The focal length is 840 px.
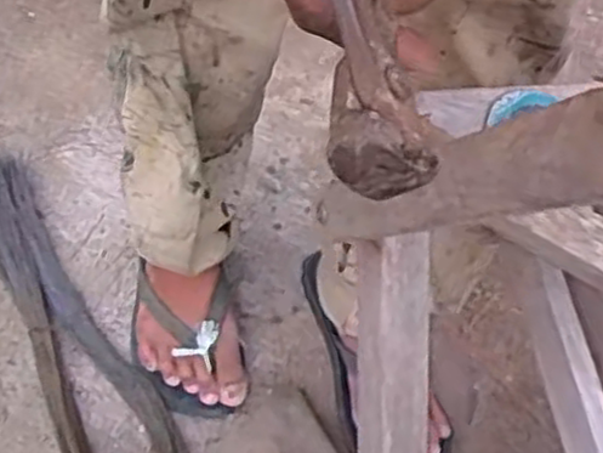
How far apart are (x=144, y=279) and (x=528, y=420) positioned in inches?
16.44

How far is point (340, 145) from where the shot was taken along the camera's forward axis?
0.212 m

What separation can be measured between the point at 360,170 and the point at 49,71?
3.075 ft

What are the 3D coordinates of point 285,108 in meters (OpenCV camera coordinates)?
(-0.023, -0.153, 1.095)

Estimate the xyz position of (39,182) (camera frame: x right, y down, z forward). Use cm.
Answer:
(-30.4, -5.0, 94.5)

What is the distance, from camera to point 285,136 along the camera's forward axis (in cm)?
107.5

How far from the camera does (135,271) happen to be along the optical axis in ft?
2.996

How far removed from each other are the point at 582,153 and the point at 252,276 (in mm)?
702

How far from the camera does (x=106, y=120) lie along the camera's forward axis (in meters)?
1.030

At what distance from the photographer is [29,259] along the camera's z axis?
848 mm

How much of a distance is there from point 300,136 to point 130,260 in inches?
11.41

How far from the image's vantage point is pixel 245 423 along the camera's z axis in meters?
0.845

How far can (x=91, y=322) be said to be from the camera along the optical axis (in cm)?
86.9

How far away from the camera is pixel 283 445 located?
843 millimetres

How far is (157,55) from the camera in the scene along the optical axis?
62.4 centimetres

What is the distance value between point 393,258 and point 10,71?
2.423 ft

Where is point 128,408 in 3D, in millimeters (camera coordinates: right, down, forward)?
(-175, 182, 842)
